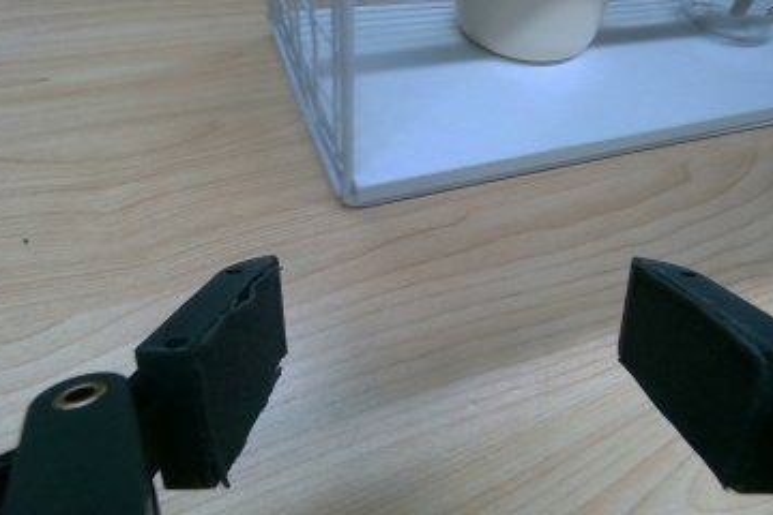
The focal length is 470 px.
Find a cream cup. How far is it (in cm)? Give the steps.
Position in the image: (531, 26)
Endpoints: (460, 32), (598, 32)
Span in the image = 598 - 460 = 138 px
Real span ≈ 7.7 cm
Distance = focal length * real span / span in the image = 470 * 7.7 / 138 = 26.2 cm
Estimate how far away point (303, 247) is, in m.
0.190
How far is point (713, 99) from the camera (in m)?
0.260
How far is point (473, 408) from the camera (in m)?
0.157
